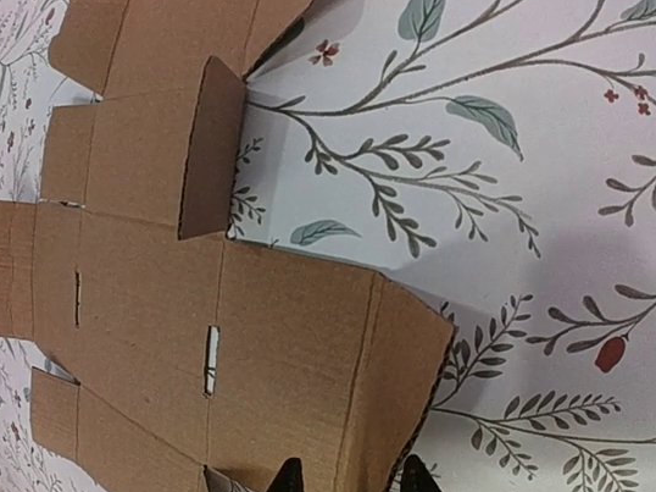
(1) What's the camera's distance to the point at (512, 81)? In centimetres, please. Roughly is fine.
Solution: Somewhere near 11 centimetres.
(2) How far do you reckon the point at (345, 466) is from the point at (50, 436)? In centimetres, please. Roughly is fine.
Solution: I'd say 20 centimetres.
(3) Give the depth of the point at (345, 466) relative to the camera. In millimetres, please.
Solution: I'd estimate 130 millimetres.
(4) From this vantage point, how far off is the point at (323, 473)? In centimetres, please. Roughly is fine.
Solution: About 13 centimetres.
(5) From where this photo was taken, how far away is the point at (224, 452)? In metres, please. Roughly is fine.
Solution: Estimated at 0.16 metres.
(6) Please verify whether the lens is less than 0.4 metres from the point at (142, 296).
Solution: yes
